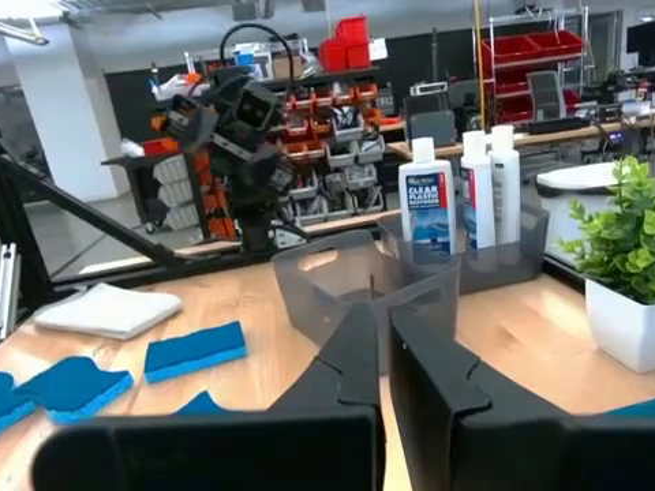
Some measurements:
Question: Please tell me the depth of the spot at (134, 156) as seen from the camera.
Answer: Estimated at 364.8 cm.

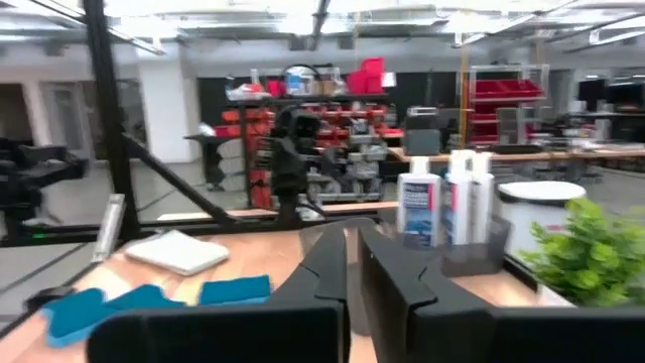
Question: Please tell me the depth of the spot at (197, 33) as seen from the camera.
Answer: Estimated at 448.7 cm.

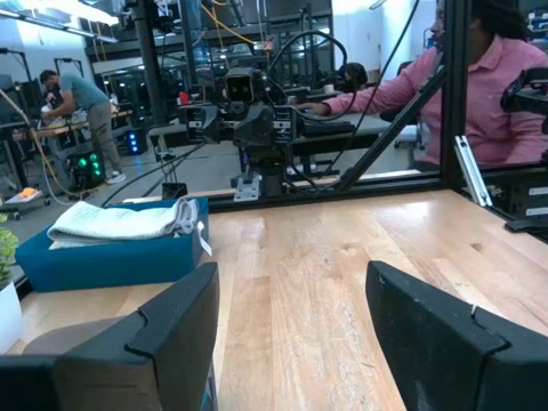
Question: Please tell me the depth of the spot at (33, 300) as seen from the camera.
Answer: Estimated at 49.3 cm.

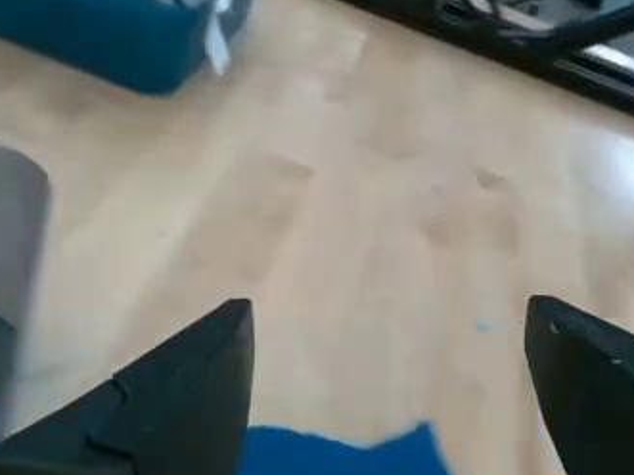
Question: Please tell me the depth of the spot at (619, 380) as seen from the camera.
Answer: Estimated at 7.6 cm.

